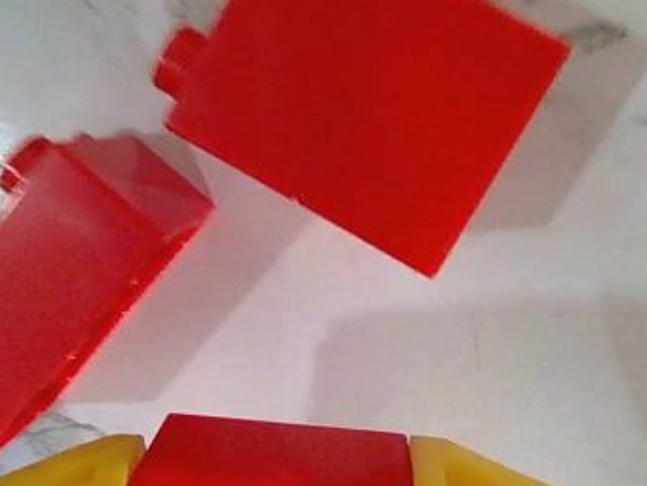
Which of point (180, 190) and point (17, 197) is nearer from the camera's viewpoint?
point (17, 197)

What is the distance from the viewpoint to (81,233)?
9.2 cm

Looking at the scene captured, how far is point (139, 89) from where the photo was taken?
120mm

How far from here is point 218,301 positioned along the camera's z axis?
0.125m

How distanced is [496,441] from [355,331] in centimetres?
2.9

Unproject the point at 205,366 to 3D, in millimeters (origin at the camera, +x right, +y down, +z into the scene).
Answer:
(-20, 21, 127)

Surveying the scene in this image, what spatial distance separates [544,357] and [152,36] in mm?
82

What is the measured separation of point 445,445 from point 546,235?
0.043 meters

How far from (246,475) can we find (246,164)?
36 millimetres

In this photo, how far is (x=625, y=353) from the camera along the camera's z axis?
12.2 centimetres

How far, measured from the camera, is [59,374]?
0.099 metres

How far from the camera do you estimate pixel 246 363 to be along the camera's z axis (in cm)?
12.7

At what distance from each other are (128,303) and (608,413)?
0.079 m

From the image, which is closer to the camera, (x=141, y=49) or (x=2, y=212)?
(x=2, y=212)

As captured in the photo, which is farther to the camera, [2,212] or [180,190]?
[180,190]

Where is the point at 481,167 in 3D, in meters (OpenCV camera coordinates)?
(0.018, -0.009, 0.087)

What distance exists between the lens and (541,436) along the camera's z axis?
0.411ft

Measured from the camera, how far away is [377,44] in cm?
8.6

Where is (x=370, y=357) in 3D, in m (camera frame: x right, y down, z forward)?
(0.008, 0.019, 0.125)

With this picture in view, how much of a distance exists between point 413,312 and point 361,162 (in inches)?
1.66

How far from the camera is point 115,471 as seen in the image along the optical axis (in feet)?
0.264
